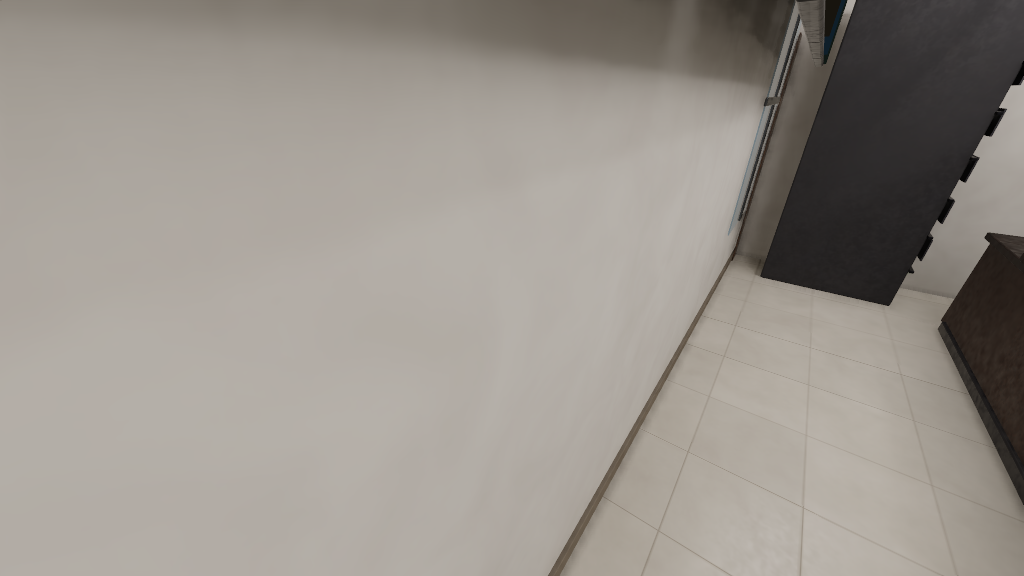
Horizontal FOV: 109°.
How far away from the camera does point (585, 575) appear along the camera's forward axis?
1457mm

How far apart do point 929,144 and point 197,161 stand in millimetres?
4340

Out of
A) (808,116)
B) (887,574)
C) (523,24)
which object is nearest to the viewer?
(523,24)

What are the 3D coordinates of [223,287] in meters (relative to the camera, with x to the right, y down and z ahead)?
(-0.219, 0.000, 0.280)

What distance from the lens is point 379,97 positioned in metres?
0.337

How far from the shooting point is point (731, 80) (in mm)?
1556

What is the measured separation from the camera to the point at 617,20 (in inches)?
25.42

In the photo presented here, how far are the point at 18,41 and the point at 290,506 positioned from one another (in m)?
0.402

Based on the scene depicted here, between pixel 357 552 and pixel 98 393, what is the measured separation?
1.240 feet

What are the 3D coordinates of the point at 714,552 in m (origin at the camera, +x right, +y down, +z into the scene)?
(0.840, 1.097, 1.530)

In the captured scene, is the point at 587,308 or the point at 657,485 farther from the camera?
the point at 657,485

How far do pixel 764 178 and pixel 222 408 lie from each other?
15.824 feet

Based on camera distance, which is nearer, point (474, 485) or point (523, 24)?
point (523, 24)

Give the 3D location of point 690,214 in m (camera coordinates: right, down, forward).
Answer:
(0.798, -0.329, 1.649)

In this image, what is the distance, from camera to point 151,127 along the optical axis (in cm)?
22.6

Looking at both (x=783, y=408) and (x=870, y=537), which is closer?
(x=870, y=537)

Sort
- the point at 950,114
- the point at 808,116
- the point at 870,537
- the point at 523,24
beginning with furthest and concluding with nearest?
the point at 808,116
the point at 950,114
the point at 870,537
the point at 523,24

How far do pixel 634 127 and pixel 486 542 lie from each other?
3.261ft

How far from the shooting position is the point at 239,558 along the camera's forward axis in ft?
1.156

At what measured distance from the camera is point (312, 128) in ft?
0.980

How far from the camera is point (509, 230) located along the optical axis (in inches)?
22.04

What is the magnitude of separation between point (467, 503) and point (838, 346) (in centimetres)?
327.9

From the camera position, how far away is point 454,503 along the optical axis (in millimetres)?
658
